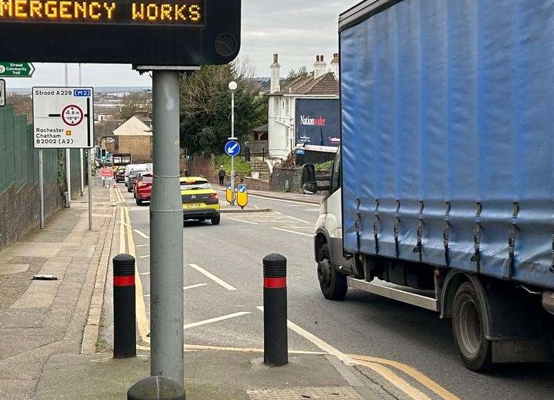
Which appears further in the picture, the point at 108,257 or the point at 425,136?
the point at 108,257

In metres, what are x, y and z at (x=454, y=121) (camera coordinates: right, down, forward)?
(1.62, -0.72, 8.58)

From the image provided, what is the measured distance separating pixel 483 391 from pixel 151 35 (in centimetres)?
462

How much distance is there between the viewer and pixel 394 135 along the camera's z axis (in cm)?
993

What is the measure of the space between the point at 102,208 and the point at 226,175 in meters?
28.3

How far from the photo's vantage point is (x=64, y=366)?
26.8 ft

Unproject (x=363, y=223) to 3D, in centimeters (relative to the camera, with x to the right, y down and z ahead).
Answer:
(101, 27, 1098)

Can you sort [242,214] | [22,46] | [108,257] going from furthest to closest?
1. [242,214]
2. [108,257]
3. [22,46]

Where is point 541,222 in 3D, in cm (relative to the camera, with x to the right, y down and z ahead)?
(198, 17, 708)

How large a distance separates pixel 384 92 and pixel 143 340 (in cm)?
384

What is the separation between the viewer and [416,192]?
30.9 feet

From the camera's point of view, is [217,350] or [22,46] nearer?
[22,46]

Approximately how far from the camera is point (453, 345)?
1001 centimetres

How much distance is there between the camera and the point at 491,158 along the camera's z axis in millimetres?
7925

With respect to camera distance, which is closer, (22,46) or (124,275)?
(22,46)

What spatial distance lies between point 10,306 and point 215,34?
7.76 m

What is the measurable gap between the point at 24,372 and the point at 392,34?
5123mm

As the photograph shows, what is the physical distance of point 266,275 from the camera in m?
8.32

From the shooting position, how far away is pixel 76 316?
11260mm

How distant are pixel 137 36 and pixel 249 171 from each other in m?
72.9

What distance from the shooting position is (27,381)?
25.2ft

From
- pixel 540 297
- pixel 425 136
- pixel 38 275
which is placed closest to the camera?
pixel 540 297

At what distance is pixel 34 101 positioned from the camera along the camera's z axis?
22.0m
